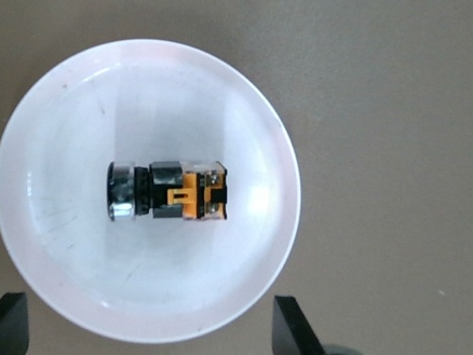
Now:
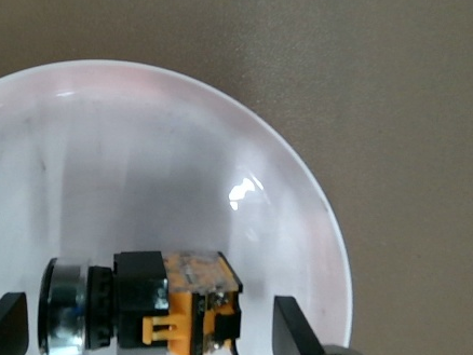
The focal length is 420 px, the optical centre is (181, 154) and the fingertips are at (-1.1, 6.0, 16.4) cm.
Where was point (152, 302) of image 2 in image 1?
[173, 181]
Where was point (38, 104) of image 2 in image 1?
[98, 70]
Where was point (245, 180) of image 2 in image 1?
[232, 114]
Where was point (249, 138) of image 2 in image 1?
[233, 87]
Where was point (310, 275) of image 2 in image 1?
[275, 174]
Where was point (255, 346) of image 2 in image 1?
[238, 218]
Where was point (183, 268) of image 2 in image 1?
[192, 166]
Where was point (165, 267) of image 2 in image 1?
[181, 166]
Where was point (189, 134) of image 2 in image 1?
[194, 85]
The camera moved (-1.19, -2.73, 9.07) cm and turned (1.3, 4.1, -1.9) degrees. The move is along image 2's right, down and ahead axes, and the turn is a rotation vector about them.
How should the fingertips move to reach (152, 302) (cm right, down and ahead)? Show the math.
Same point in image 1: (173, 181)
Lens distortion: small
With the camera's turn undone = (173, 181) rotated by (-1.3, -4.1, 1.9) degrees = (142, 190)
Shift in y = 190 - 302 = -112 px
Pixels from centre = 190 - 154 = 36 px
Depth = (focal length · move down - pixels from centre · move ahead) / shift = (420 · (-2.73) - 36 · 9.07) / (-112) = (-1146.6 - 326.52) / (-112) = -1473.12 / (-112) = 13.2 cm
Right of the camera = (x - centre x) · depth / focal length = (152 - 181) · 13.2 / 420 = -0.9 cm
Down from the camera = (y - centre y) · depth / focal length = (302 - 154) · 13.2 / 420 = 4.7 cm
From the fingertips = (right, down, depth) - fingertips = (-0.9, 4.7, 13.2) - (-1.1, 6.0, 16.4) = (0.2, -1.3, -3.2) cm
Would the fingertips close on that exact spot? maybe
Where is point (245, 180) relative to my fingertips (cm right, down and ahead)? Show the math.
Same point in image 1: (232, 114)
Lens distortion: small
With the camera's turn undone = (232, 114) rotated by (-1.3, -4.1, 1.9) degrees = (203, 125)
Shift in y = 125 - 180 = -55 px
Pixels from centre = 125 - 154 = -29 px
Depth = (focal length · move down - pixels from centre · move ahead) / shift = (420 · (-2.73) - (-29) · 9.07) / (-55) = (-1146.6 - (-263.03)) / (-55) = -883.57 / (-55) = 16.1 cm
Right of the camera = (x - centre x) · depth / focal length = (245 - 181) · 16.1 / 420 = 2.5 cm
Down from the camera = (y - centre y) · depth / focal length = (180 - 154) · 16.1 / 420 = 1.0 cm
From the fingertips = (right, down, depth) - fingertips = (2.5, 1.0, 16.1) - (-1.1, 6.0, 16.4) = (3.6, -5.0, -0.3) cm
Would the fingertips close on that exact spot? no
